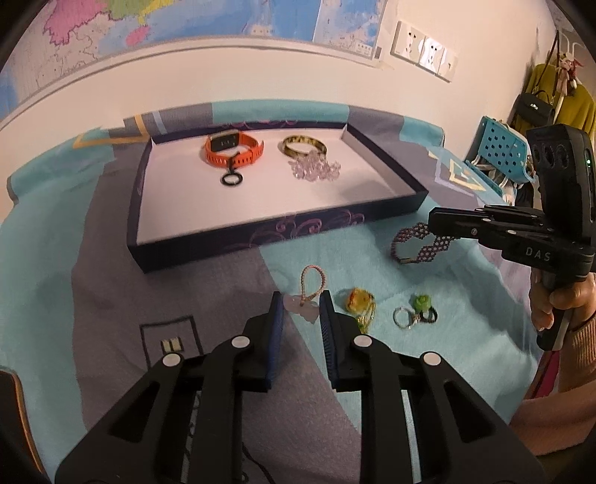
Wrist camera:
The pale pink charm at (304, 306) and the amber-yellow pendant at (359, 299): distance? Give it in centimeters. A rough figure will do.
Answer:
5 centimetres
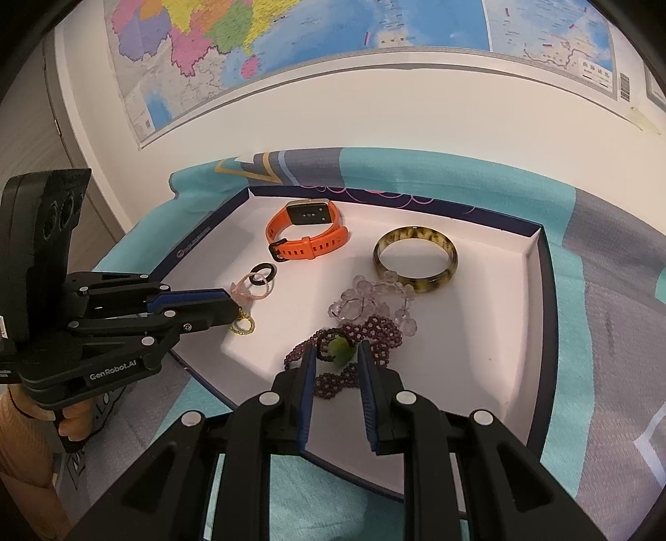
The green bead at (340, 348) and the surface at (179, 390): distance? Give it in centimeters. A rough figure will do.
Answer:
12 centimetres
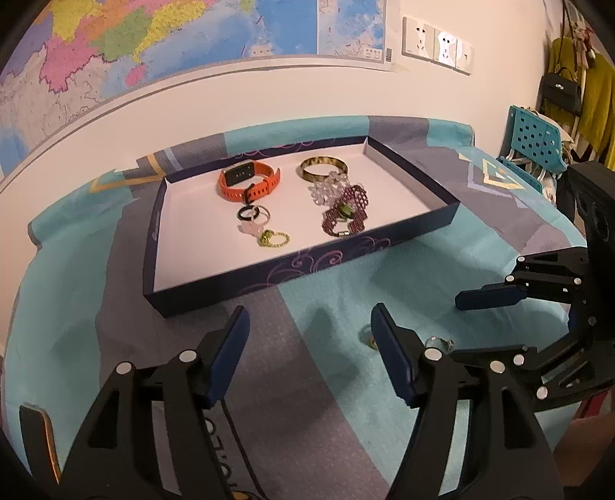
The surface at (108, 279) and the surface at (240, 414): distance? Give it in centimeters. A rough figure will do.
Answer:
18 centimetres
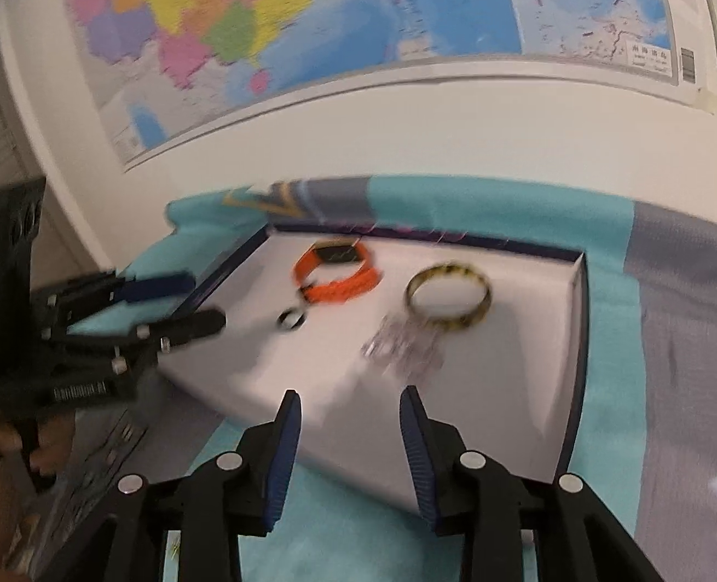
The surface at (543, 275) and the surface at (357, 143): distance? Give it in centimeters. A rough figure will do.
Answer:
22 centimetres
